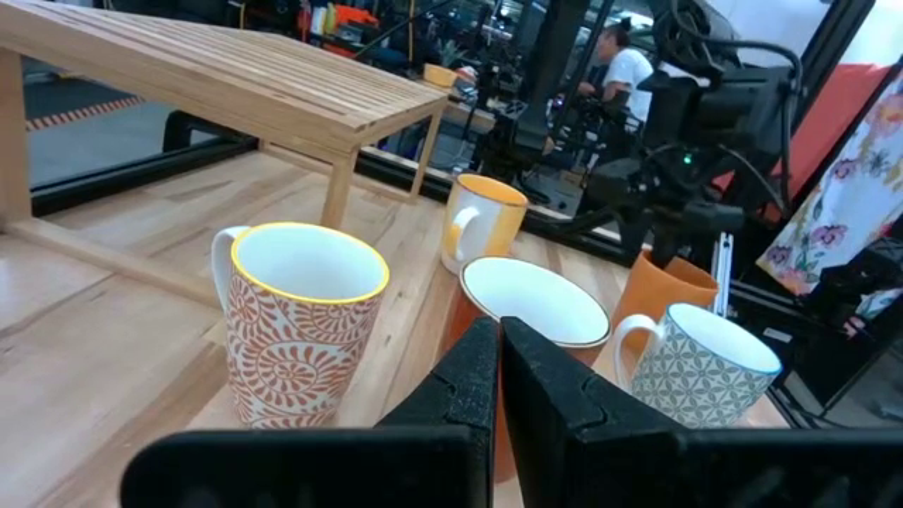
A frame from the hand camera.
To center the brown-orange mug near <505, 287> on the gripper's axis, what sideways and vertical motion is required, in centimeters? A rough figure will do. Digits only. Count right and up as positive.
(2, -6)
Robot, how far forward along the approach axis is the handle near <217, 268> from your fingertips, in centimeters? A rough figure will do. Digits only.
17
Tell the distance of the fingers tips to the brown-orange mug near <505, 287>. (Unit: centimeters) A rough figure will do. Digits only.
18
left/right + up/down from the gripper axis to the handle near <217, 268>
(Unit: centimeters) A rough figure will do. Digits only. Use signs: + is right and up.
(-16, -5)
